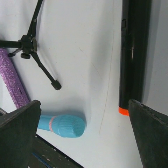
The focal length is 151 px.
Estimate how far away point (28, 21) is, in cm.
37.1
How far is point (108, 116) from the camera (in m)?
0.27
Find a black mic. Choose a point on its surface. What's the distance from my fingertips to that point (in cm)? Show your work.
Where the fingertips would meet: at (84, 101), depth ≈ 14.9 cm
Black mic: at (133, 52), depth ≈ 19.8 cm
Ahead = object depth - fingertip depth = 19.8 - 14.9 = 4.9 cm
Right of the fingertips ≈ 6.4 cm
Down from the fingertips ≈ -5.9 cm
Total distance = √(ahead² + right² + down²) = √(4.9² + 6.4² + (-5.9)²) = 10.0 cm
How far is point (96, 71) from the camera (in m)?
0.27
